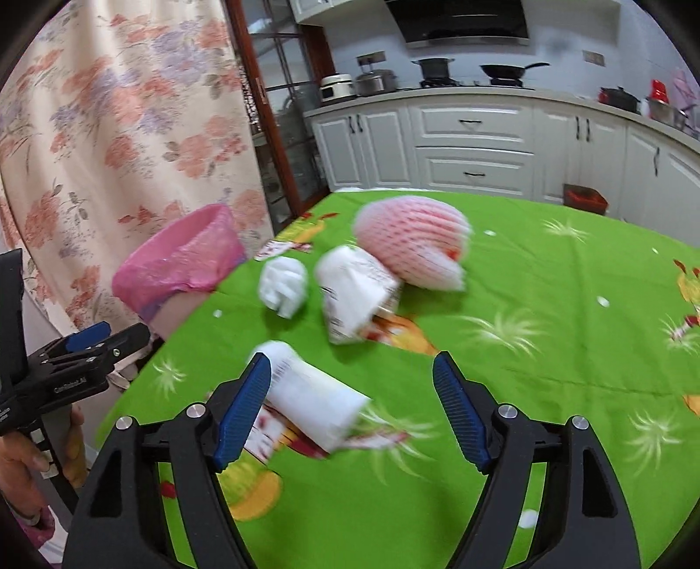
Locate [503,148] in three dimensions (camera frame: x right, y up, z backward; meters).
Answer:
(0.852, 0.789, -1.189)

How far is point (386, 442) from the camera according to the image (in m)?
0.149

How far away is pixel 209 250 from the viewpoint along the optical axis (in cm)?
32.8

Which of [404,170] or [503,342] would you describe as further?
[404,170]

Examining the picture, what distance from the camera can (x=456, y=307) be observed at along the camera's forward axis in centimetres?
21.9

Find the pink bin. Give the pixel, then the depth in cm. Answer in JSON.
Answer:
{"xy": [180, 262], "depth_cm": 29.3}

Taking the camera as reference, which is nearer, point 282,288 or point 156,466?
point 156,466

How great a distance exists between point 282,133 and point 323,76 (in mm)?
687

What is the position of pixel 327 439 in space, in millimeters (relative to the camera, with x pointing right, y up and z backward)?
(-15, -92, -147)

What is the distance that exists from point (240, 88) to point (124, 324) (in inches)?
25.80

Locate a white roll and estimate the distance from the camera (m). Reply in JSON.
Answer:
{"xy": [315, 407], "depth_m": 0.155}

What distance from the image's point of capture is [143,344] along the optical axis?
156 millimetres

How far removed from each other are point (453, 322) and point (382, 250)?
3.32 inches

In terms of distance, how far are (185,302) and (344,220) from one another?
0.260 metres

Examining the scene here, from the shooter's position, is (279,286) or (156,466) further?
(279,286)

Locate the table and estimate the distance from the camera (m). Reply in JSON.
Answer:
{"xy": [547, 328], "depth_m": 0.174}

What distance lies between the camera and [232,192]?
0.630m

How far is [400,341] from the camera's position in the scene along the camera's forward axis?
0.208 meters

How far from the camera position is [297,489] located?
134 mm

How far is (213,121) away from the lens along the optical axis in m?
0.522
